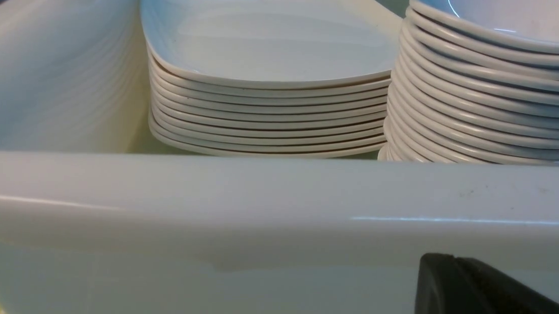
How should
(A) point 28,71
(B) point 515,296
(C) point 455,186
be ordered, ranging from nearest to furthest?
(B) point 515,296, (C) point 455,186, (A) point 28,71

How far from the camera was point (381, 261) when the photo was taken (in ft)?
0.387

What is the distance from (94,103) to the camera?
307 millimetres

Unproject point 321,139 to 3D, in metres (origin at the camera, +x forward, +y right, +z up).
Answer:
(0.341, 0.032, 0.013)

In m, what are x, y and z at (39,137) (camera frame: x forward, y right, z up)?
(0.245, -0.128, 0.010)

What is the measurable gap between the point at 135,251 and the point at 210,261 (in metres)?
0.020

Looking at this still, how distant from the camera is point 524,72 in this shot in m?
0.211

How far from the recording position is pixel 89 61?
30.4cm

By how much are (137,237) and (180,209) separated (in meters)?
0.014

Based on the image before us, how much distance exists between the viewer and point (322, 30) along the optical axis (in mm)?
441

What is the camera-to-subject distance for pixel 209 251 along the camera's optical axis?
0.119m

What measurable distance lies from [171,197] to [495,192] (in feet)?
0.277

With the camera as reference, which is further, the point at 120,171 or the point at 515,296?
the point at 120,171

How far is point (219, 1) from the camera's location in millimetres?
480

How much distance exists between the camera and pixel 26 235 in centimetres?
12.1

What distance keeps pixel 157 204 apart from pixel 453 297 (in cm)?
7.3

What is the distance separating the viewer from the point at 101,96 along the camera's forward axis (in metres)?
0.316

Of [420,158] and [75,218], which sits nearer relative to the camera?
[75,218]

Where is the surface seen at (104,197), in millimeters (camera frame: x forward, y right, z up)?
(118, -45, -11)

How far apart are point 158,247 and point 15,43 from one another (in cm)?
17.5

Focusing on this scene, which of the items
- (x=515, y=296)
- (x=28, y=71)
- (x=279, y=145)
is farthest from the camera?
(x=279, y=145)

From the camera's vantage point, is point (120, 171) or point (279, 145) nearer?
point (120, 171)

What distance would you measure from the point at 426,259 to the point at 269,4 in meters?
0.415
